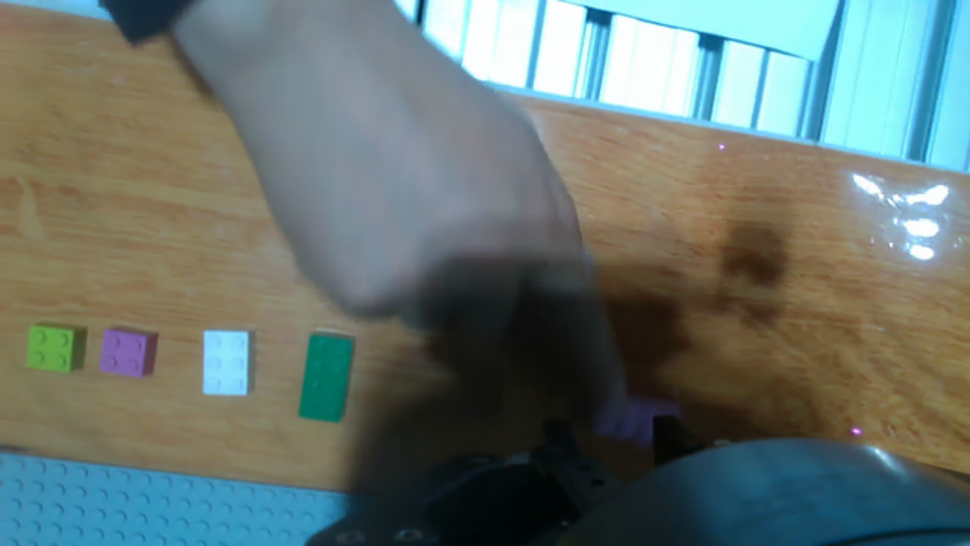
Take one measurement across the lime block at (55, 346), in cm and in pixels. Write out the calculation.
Actual span ≈ 1.7 cm
Edge pixels: (53, 370), (58, 325)
Span in the image = sqrt((58 - 53)^2 + (370 - 325)^2) = 45 px
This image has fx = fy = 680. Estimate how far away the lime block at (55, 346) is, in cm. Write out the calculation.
Depth = focal length * actual span / span in the image = 680 * 1.7 / 45 = 25.7 cm
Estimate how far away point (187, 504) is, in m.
0.27
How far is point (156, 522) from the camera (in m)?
0.27
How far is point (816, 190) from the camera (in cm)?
27.4
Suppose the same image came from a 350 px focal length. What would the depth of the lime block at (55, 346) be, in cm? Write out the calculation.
Depth = focal length * actual span / span in the image = 350 * 1.7 / 45 = 13.2 cm
